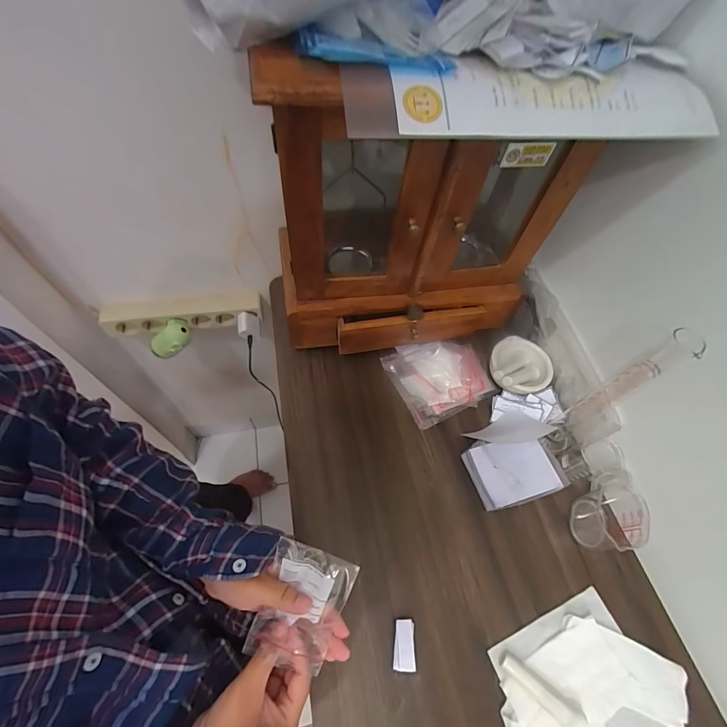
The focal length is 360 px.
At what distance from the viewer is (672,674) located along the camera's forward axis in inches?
16.53

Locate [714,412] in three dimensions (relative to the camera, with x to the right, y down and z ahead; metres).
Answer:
(0.419, 0.059, 0.430)

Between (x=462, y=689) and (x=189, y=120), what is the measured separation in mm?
754

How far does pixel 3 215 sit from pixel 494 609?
863mm

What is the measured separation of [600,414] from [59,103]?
821 mm

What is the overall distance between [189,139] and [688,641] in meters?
0.887

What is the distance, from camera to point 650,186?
406 millimetres

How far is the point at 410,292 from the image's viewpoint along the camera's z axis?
0.540 meters

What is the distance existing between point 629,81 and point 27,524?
1.836 feet

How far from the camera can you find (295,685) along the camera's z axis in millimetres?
289

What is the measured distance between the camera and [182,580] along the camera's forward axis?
0.323 meters

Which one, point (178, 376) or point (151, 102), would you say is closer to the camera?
point (151, 102)

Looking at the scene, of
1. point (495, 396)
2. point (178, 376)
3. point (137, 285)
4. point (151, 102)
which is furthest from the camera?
point (178, 376)

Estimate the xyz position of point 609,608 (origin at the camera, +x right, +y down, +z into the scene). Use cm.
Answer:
(31.2, 31.0, 45.7)

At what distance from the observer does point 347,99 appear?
285mm

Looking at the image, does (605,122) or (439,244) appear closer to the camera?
(605,122)

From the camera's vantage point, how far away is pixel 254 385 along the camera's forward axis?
3.379 ft

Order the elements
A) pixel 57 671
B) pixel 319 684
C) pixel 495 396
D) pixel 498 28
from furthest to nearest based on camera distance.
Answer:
pixel 495 396 > pixel 319 684 > pixel 498 28 > pixel 57 671

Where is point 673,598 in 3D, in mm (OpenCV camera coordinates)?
(380, 289, 442)

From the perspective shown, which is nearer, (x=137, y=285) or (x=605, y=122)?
(x=605, y=122)

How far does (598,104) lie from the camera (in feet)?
1.029

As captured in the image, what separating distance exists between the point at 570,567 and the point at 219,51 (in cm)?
71.2

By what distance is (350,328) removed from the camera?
54.1 centimetres
